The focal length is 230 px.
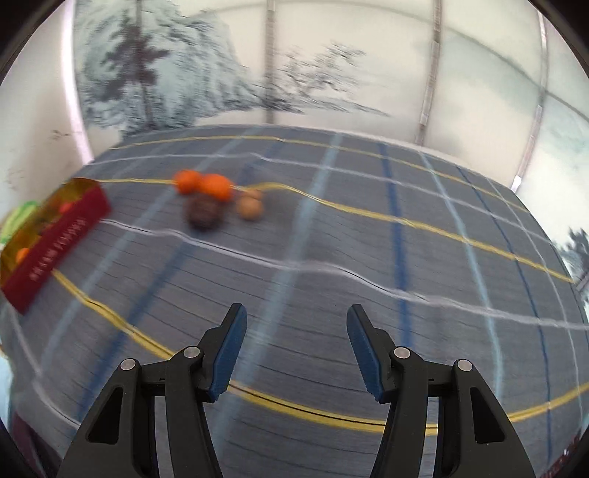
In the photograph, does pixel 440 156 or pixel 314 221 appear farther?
pixel 440 156

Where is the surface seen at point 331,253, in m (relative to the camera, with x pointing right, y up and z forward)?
(0.034, -0.004, 0.214)

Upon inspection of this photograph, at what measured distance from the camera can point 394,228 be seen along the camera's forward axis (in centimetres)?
24.6

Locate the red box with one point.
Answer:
(55, 242)

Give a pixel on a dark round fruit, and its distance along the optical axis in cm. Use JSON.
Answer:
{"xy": [204, 215], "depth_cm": 21.9}

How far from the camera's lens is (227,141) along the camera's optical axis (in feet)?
1.472

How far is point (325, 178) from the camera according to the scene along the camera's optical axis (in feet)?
1.059

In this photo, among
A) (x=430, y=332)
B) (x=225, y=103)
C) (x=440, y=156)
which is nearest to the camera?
(x=430, y=332)

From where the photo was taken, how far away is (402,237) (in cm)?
23.5

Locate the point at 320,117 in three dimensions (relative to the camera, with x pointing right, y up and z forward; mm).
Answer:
(82, 418, 631)

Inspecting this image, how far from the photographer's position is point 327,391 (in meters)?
0.126

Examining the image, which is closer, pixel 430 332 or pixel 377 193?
pixel 430 332

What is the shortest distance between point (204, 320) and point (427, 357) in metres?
0.176

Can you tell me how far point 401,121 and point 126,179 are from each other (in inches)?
29.57

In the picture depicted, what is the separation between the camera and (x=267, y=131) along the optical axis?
1.656ft

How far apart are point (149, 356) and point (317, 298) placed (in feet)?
0.468

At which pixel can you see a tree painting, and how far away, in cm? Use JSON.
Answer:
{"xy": [320, 75], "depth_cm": 53.5}

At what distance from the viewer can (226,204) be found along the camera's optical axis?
0.872 feet

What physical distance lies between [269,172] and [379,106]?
0.492m

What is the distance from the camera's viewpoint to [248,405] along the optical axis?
4.65 inches
